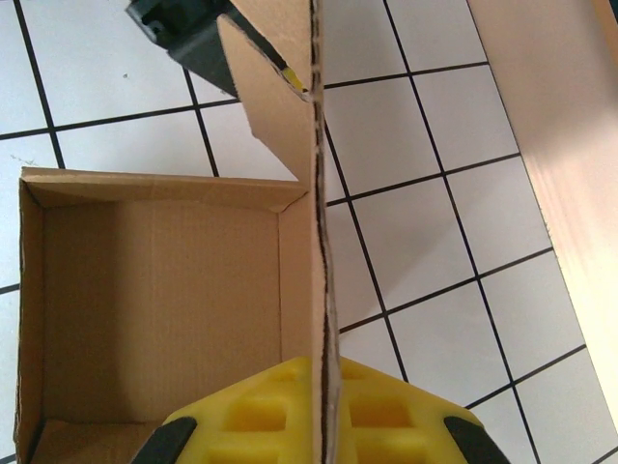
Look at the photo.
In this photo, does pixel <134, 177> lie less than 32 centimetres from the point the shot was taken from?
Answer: yep
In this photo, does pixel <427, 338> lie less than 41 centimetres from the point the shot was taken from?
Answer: yep
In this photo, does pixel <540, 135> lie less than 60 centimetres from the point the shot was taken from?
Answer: yep
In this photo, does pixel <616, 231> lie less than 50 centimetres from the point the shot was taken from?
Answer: yep
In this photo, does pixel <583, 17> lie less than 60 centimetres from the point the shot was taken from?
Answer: yep
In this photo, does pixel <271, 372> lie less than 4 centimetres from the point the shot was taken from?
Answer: nope
